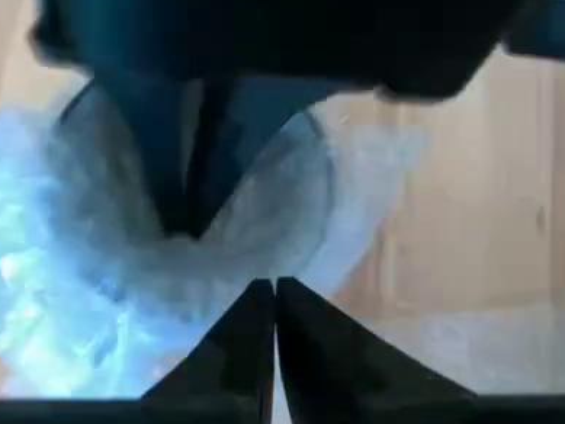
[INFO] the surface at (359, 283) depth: 25.5 centimeters
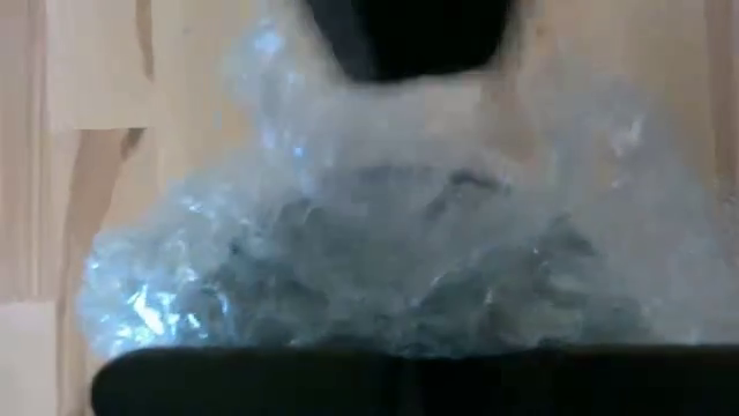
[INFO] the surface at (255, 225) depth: 17.2 centimeters
